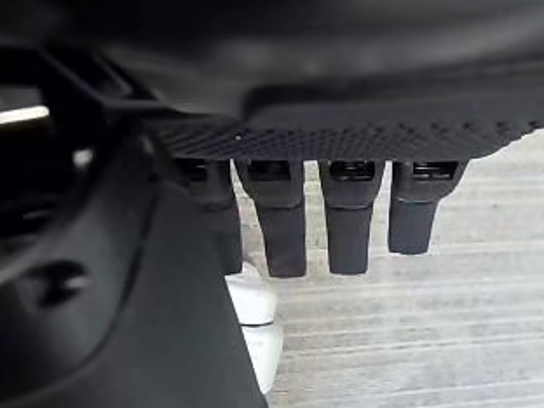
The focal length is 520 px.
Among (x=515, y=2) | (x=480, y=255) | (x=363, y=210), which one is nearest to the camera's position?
(x=515, y=2)

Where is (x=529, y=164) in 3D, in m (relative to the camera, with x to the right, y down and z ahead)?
(0.300, -0.046, 0.583)

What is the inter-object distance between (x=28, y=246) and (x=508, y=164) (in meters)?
0.616

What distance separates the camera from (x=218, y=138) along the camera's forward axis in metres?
0.066

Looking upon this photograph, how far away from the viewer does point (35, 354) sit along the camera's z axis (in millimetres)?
44

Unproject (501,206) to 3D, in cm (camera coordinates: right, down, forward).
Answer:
(26.8, 0.3, 58.6)

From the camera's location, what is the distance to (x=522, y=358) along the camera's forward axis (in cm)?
59.5

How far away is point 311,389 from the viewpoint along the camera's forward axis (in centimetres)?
60.1

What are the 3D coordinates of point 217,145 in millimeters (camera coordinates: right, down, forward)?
(-7, -7, 69)

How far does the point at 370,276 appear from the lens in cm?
59.2

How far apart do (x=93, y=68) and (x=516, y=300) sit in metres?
0.635

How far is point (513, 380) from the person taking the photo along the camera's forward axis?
0.596 meters

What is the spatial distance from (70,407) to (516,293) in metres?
0.632

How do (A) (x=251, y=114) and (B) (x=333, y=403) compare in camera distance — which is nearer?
(A) (x=251, y=114)

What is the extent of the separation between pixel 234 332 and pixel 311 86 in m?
0.036

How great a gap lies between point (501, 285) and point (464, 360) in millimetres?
99

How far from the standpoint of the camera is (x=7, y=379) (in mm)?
44

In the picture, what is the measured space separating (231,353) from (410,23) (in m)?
0.046

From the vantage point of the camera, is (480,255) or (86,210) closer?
(86,210)

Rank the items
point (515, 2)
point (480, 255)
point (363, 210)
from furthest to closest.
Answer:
point (480, 255) > point (363, 210) > point (515, 2)

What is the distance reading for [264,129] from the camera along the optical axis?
0.208ft

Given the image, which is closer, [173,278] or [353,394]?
[173,278]

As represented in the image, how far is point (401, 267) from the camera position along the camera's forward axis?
590mm
